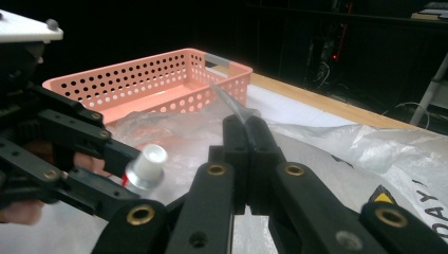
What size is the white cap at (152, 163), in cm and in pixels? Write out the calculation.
Real size ~ 2.6 cm
Endpoints: (133, 184), (165, 151)
Size in pixels = sqrt((165 - 133)**2 + (184 - 151)**2) = 46 px
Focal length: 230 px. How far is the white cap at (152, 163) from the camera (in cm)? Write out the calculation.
Distance from the camera = focal length * real size / size in pixels = 230 * 2.6 / 46 = 13.0 cm
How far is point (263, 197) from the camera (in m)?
0.08
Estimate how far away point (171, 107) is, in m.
0.33
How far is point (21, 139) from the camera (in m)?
0.16
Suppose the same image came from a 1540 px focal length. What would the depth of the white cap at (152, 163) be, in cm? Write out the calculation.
Distance from the camera = focal length * real size / size in pixels = 1540 * 2.6 / 46 = 87.0 cm
